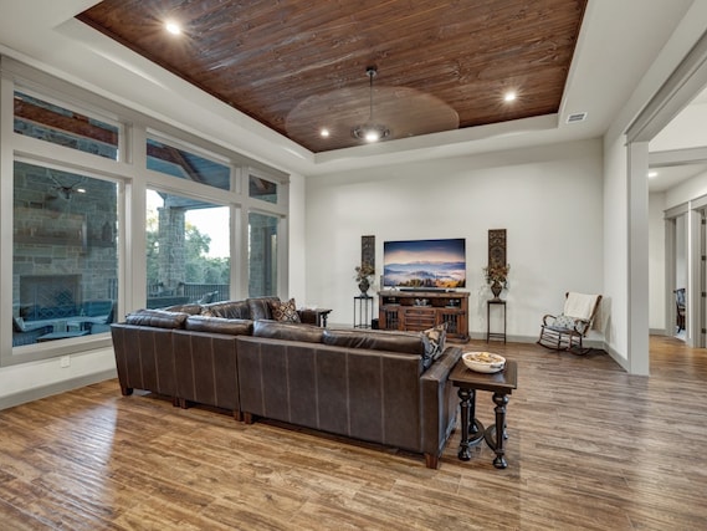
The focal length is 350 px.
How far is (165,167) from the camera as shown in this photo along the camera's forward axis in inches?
196

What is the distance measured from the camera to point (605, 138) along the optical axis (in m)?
5.16

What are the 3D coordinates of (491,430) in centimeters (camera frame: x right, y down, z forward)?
(103, 123, 253)

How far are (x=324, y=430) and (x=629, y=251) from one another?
13.5ft

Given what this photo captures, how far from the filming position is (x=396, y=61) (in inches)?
149

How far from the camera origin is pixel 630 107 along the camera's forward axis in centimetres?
391

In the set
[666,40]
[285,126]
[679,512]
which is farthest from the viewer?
[285,126]

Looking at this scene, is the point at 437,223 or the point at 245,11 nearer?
the point at 245,11

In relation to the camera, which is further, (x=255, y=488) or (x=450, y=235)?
(x=450, y=235)

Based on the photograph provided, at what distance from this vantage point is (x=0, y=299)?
3391 mm

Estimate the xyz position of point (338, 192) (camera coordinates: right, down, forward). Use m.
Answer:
(-0.30, -1.58, 7.49)

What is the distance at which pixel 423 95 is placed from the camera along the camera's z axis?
4559mm

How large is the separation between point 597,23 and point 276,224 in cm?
589

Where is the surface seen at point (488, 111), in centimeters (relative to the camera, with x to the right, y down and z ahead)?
(200, -227, 501)

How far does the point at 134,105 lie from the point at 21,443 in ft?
12.2

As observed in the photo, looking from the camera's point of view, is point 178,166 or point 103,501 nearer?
point 103,501

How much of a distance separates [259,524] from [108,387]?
3.09 m

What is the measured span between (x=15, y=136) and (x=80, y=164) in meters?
0.55

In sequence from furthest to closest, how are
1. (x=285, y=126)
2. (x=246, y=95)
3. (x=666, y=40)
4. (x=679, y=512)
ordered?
(x=285, y=126) > (x=246, y=95) > (x=666, y=40) > (x=679, y=512)

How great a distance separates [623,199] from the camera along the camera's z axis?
4.31 meters

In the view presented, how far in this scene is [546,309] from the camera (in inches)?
224

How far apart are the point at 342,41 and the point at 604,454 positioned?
13.7ft

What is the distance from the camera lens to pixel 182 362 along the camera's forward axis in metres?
3.24
